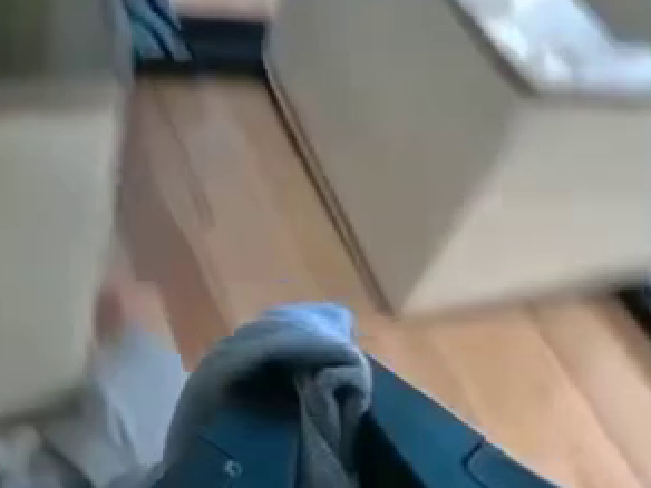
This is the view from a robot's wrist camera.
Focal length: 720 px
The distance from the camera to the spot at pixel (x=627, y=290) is 608 millimeters.
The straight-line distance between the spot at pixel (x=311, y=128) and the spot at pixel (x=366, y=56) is 101 millimeters.
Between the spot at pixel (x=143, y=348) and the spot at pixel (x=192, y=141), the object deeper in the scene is the spot at pixel (x=192, y=141).
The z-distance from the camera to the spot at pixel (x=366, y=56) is 497 millimeters.
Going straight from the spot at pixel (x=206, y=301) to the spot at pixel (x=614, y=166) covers 257 millimeters.
